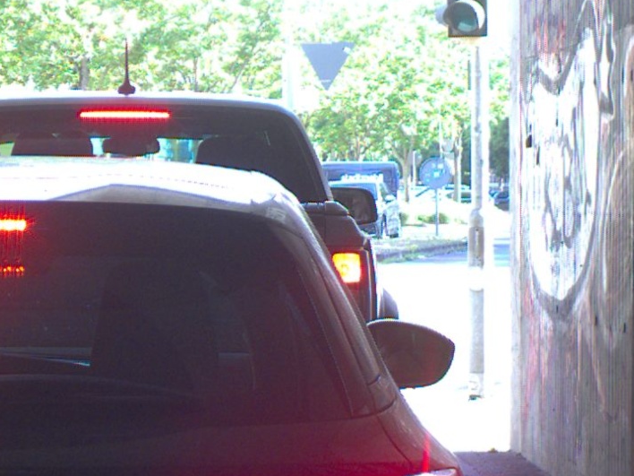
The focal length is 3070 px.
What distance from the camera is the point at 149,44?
79149 millimetres

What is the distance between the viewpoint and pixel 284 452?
4.41 metres

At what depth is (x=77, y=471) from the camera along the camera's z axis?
14.5 ft

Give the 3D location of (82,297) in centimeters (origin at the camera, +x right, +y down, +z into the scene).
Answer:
(-36, 9, 473)

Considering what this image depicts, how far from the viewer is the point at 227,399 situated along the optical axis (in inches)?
181

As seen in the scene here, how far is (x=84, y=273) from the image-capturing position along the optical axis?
475 centimetres

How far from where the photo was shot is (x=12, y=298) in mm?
4766

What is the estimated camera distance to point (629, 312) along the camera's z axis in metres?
12.7

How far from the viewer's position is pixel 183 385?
14.6 ft

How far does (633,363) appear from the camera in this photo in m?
12.7
